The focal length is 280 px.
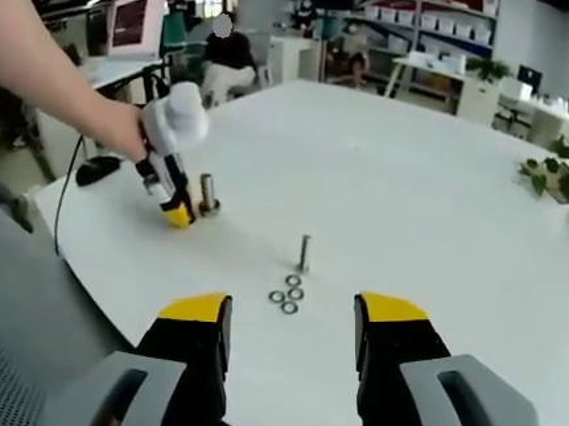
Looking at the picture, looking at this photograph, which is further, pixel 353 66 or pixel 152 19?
pixel 353 66

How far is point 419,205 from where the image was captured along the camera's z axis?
0.47 meters

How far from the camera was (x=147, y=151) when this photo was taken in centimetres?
30.9

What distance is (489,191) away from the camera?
0.51 meters

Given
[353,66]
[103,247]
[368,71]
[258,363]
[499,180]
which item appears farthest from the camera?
[368,71]

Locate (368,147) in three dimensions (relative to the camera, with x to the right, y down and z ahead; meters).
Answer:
(0.208, -0.158, 0.649)

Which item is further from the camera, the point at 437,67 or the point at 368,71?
the point at 368,71

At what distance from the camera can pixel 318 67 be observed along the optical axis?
3.74 meters

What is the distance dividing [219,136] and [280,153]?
6.88 inches

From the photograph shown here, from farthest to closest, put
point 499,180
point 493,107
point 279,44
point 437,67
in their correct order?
point 279,44 → point 437,67 → point 493,107 → point 499,180

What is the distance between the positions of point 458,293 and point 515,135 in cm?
428.5

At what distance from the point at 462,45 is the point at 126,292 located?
546.4 cm

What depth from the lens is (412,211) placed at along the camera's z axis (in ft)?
1.49

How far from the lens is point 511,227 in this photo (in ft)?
1.35

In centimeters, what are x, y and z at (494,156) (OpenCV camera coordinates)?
(64.3, -14.7, 66.4)

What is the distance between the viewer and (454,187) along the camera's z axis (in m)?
0.52

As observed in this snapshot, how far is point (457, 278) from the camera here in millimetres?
334

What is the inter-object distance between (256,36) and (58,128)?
258.4 centimetres

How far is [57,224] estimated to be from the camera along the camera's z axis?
1.212 feet

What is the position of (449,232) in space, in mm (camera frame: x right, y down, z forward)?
(274, 41, 410)

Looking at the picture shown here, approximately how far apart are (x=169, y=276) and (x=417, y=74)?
5044mm

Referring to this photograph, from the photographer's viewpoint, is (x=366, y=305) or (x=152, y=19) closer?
(x=366, y=305)

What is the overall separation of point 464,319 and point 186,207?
1.361ft
